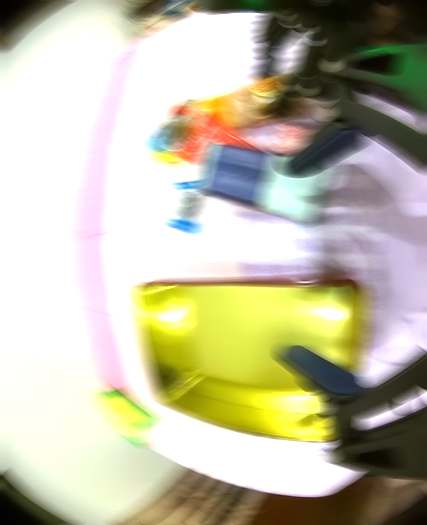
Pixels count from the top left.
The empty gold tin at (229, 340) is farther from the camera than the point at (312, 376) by 147 millimetres.
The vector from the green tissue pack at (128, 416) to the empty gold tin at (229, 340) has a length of 311 millimetres.
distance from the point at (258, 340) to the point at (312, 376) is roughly 135 millimetres
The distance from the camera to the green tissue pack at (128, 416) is 291 millimetres.
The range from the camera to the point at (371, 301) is 148 millimetres.
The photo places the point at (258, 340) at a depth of 205 millimetres.
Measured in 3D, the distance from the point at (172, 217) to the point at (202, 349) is 169 millimetres.
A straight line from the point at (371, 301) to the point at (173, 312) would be 232 millimetres long.
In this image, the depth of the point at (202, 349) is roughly 240 millimetres.
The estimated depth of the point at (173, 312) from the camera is 256 millimetres.
